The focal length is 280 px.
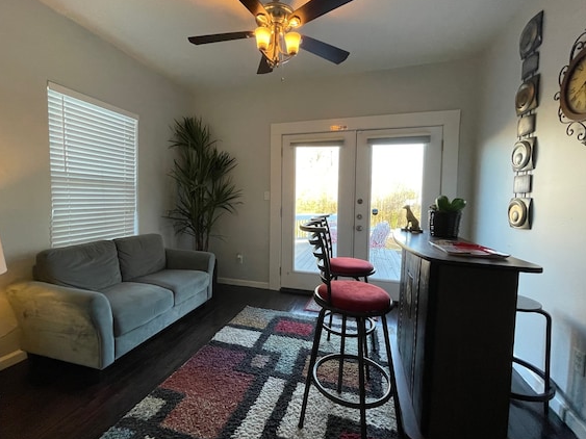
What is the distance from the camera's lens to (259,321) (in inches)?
108

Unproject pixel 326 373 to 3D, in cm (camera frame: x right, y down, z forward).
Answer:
(23, 108, 200)

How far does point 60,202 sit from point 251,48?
2.27 metres

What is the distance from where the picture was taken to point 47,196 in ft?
7.18

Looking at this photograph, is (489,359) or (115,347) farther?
(115,347)

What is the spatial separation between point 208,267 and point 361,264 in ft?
5.57

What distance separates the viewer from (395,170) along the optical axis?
10.8 feet

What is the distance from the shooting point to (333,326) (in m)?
2.74

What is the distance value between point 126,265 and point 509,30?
4.02m

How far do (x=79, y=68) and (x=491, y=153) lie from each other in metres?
3.84

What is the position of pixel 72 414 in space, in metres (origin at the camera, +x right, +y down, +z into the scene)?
(-1.25, 1.10, 1.56)

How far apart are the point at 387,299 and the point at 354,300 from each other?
193 millimetres

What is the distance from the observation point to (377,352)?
227 cm

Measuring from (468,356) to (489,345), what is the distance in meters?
0.10

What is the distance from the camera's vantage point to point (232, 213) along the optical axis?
385 centimetres

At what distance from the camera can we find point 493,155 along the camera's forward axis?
261 centimetres

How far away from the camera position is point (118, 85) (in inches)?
109

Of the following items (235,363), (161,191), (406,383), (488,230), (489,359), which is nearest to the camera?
(489,359)

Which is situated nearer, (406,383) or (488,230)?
(406,383)

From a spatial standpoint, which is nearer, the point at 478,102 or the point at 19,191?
the point at 19,191

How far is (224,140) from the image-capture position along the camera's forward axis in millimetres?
3797

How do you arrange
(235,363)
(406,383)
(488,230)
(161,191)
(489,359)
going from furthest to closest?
(161,191)
(488,230)
(235,363)
(406,383)
(489,359)

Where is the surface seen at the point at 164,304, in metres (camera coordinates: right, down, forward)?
(-1.09, 0.71, 2.34)
